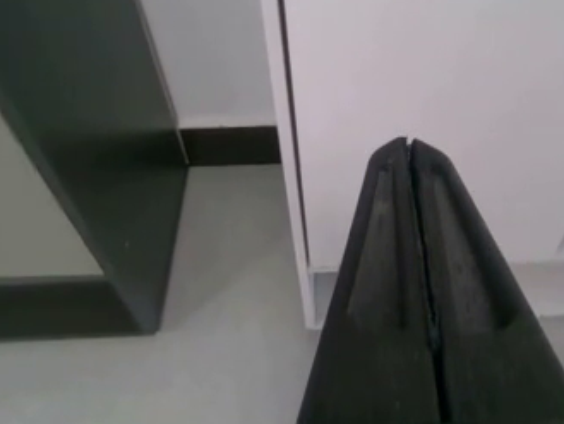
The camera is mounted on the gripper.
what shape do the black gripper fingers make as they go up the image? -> a tapered wedge
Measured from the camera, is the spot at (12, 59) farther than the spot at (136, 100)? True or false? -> False
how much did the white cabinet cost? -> can't tell from a photo
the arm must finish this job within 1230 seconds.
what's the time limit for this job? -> the time limit is 1230 seconds.
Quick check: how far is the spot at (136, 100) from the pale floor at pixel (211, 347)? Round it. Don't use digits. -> Eight inches
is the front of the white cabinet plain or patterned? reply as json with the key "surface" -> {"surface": "plain"}
